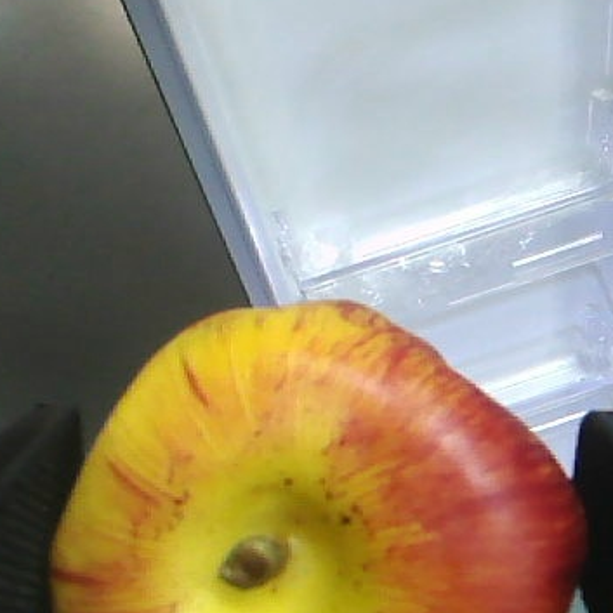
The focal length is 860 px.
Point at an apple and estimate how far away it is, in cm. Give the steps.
Position in the image: (306, 516)
Endpoints: (70, 500), (577, 500)
Span in pixels = 577 - 70 = 507 px
Actual span ~ 6.0 cm
Distance = focal length * actual span / span in pixels = 860 * 6.0 / 507 = 10.2 cm
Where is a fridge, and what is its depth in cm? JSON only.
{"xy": [556, 117], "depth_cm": 66.1}
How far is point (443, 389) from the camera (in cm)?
10.3
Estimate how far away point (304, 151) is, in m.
0.61
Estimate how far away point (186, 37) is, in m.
0.50
